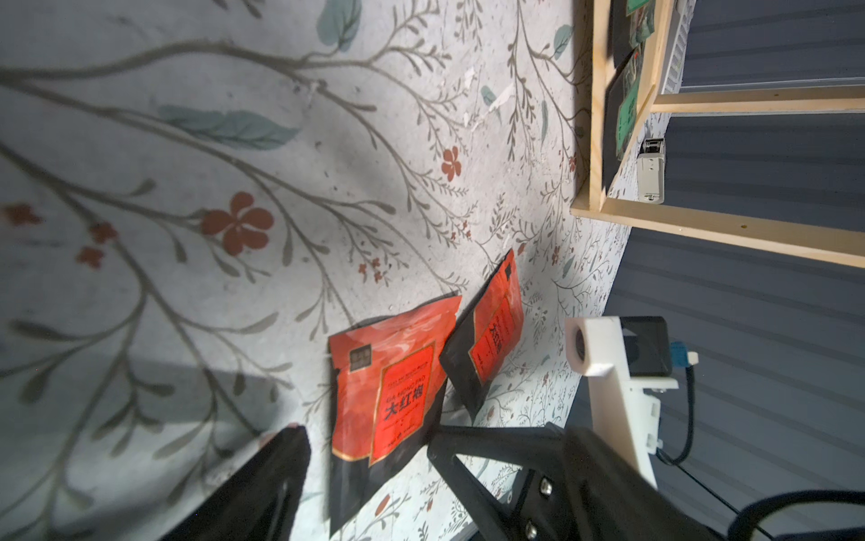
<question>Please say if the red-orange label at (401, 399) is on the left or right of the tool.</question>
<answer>left</answer>
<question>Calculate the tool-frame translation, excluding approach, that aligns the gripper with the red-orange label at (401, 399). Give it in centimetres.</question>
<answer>1.5 cm left and 3.0 cm down</answer>
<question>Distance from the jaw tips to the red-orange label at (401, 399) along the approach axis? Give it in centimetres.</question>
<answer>about 4.2 cm</answer>
